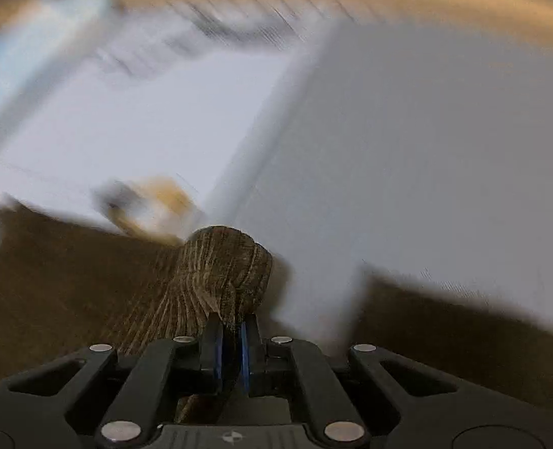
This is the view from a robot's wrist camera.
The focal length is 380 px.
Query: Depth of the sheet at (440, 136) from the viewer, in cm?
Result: 23.7 centimeters or so.
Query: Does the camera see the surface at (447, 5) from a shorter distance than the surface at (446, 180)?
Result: no
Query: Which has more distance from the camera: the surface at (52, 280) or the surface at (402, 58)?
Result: The surface at (402, 58), I'd say.
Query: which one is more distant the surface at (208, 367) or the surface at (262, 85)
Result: The surface at (262, 85) is farther.
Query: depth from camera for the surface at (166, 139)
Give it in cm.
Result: It's roughly 27.8 centimeters from the lens.
